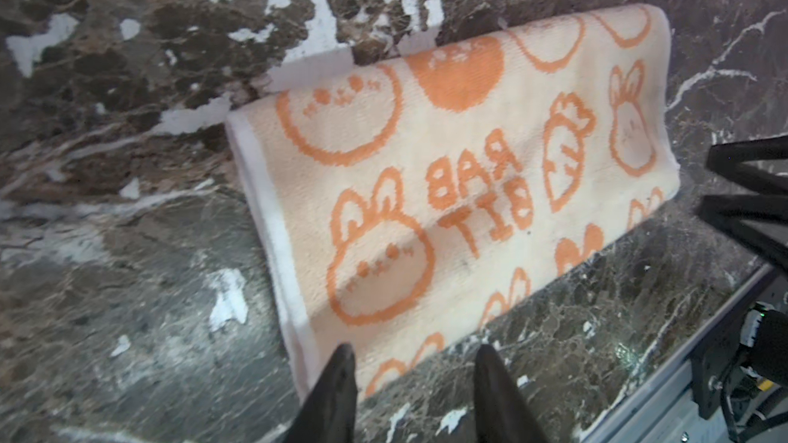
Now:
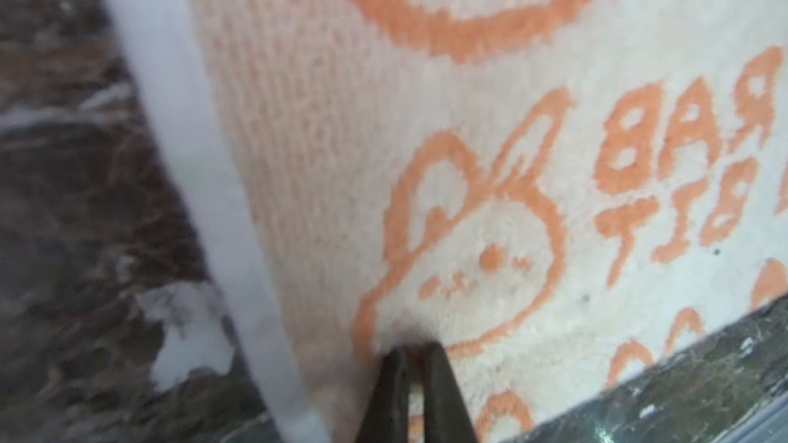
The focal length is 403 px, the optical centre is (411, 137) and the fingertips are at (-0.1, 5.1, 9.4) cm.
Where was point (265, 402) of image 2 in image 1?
[282, 330]
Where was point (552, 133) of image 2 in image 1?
[398, 186]
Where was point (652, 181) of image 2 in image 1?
[460, 198]
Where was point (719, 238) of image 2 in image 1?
[528, 224]
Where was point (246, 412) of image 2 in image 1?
[253, 350]
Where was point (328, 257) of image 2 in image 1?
[311, 243]
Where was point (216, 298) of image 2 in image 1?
[242, 276]
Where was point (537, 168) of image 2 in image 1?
[398, 203]
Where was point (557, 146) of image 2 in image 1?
[405, 192]
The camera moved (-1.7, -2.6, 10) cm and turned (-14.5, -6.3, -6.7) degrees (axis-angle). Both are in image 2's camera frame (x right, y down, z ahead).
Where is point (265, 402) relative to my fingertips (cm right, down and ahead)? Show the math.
Same point in image 1: (282, 330)
Lens distortion: small
Corrected for the turn = (282, 330) rotated by (14.5, 6.3, 6.7) degrees = (324, 201)
Shift in y = 201 - 402 = -201 px
Pixels from centre = 201 - 137 = 64 px
Depth = (focal length * move down - pixels from centre * move ahead) / shift = (403 * (-2.6) - 64 * 10) / (-201) = (-1047.8 - 640) / (-201) = -1687.8 / (-201) = 8.4 cm
Right of the camera: about -3.0 cm
Down from the camera: about 5.2 cm
Offset = (right, down, depth) - fingertips = (-3.0, 5.2, 8.4) - (-0.1, 5.1, 9.4) = (-2.9, 0.1, -1.0) cm
Between the fingers? maybe
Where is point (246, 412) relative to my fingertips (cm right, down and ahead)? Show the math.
Same point in image 1: (253, 350)
Lens distortion: small
Corrected for the turn = (253, 350) rotated by (14.5, 6.3, 6.7) degrees = (298, 213)
Shift in y = 213 - 412 = -199 px
Pixels from centre = 213 - 137 = 76 px
Depth = (focal length * move down - pixels from centre * move ahead) / shift = (403 * (-2.6) - 76 * 10) / (-199) = (-1047.8 - 760) / (-199) = -1807.8 / (-199) = 9.1 cm
Right of the camera: about -3.7 cm
Down from the camera: about 5.8 cm
Offset = (right, down, depth) - fingertips = (-3.7, 5.8, 9.1) - (-0.1, 5.1, 9.4) = (-3.6, 0.7, -0.3) cm
Between the fingers? maybe
